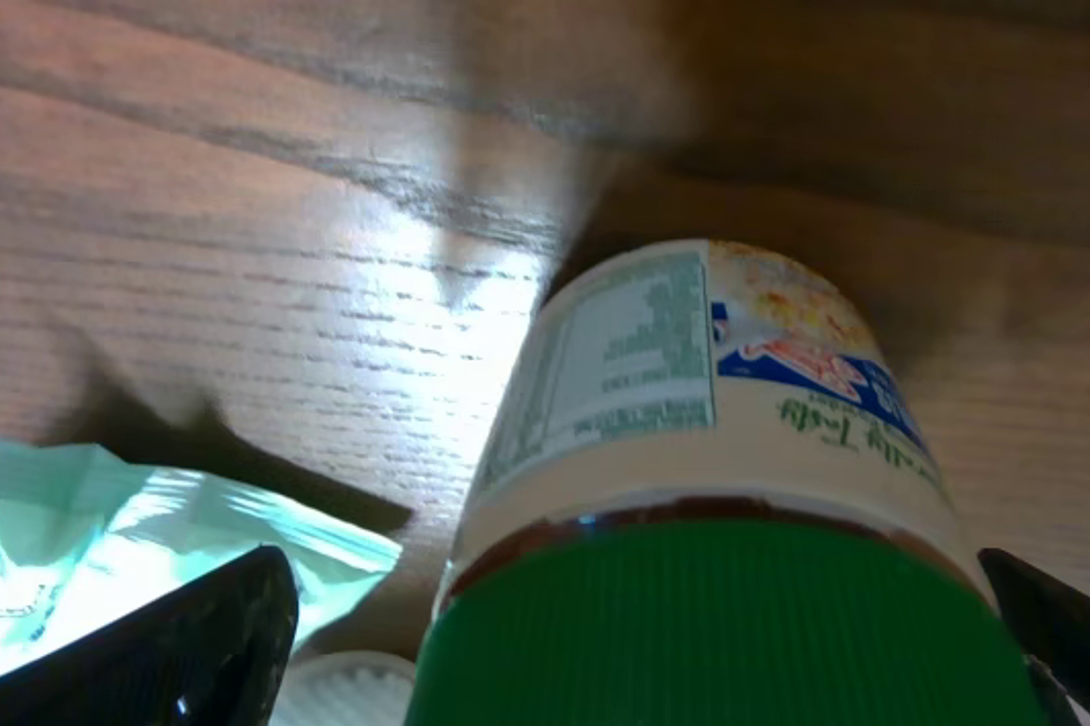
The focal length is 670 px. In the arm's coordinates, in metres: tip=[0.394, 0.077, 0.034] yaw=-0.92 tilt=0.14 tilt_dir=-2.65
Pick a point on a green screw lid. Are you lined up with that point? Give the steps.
Green screw lid: at (679, 626)
Spot straight below the gripper: (627, 415)
Error right in the picture: about 0.006 m
Error up in the picture: about 0.032 m, after correcting for the viewing angle (in raw pixels, the point is below the landing spot)
Picture right, in the arm's axes = (cos(yaw), sin(yaw)) = (cos(-0.92), sin(-0.92)) = (0.606, -0.796)
Picture up, in the arm's axes = (-sin(yaw), cos(yaw)) = (0.796, 0.606)
Move = error right * picture right + error up * picture up = 0.006 * (0.606, -0.796) + 0.032 * (0.796, 0.606) = (0.029, 0.015) m
Target = tip + move = (0.394, 0.077) + (0.029, 0.015) = (0.423, 0.092) m
Distance to move = sqrt(0.029^2 + 0.015^2) = 0.033 m
Lined up (within 0.02 m)? 0.033 >= 0.02, so no
